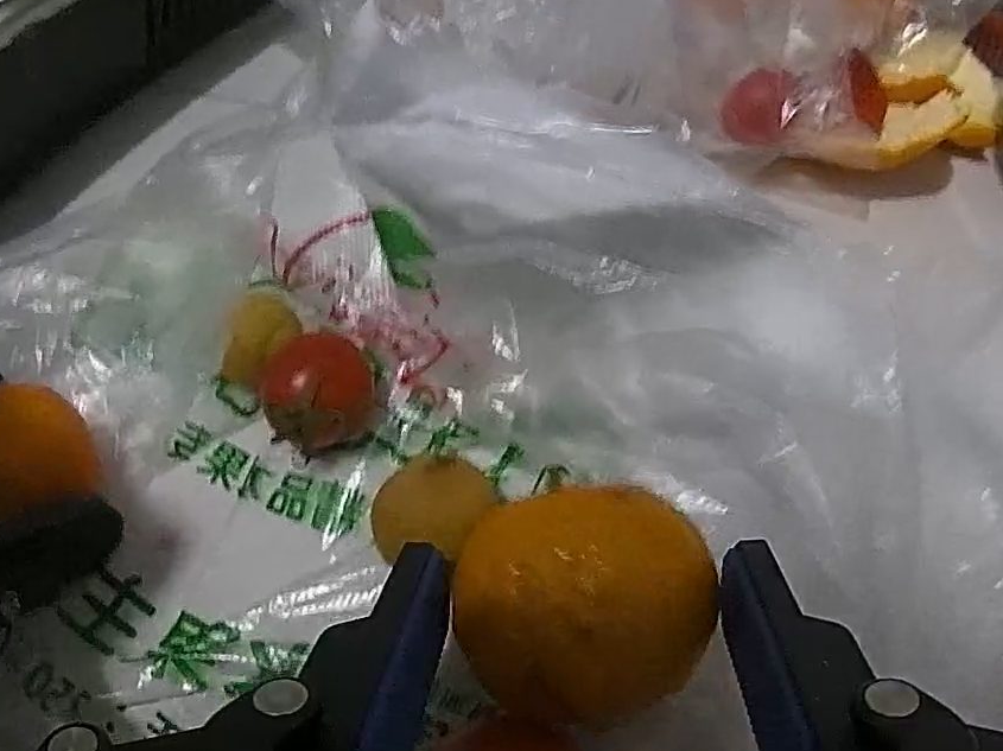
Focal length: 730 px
[request] Jaw opening for the orange at pixel x=584, y=589? No need to be exact.
[reply] about 0.04 m
[request] Along the viewing direction, how far away is the orange at pixel x=584, y=589? No need to be exact.
[reply] about 0.10 m
